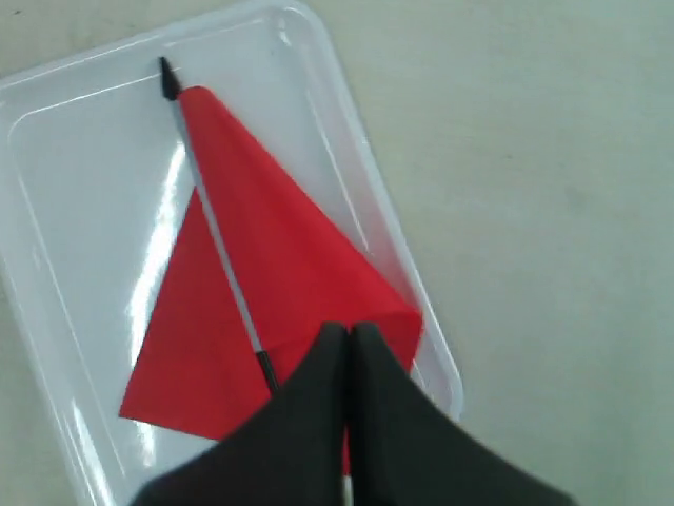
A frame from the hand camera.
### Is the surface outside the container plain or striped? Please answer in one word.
Plain

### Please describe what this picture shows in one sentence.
A piece of red material and a thin grey rod with dark ends lie in a pale, shallow container on a light surface, with a dark gripper at the bottom of the view.

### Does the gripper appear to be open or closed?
It appears closed.

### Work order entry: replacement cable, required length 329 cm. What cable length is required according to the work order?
329 cm

### How far apart, point to point, are pixel [443, 113] and pixel [162, 198]?
The distance is about 6.7 inches.

### How far is the flag at [285, 254] from the tray at [63, 211]?
My estimate is 4.8 inches.

### Camera distance of the tray at [63, 211]?
Approximately 11.0 inches.

